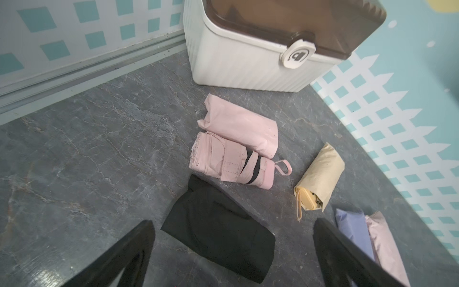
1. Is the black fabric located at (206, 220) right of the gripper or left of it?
left
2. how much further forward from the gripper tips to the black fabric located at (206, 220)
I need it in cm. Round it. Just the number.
10
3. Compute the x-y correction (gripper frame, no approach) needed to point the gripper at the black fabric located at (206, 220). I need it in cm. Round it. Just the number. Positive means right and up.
(-4, -12)
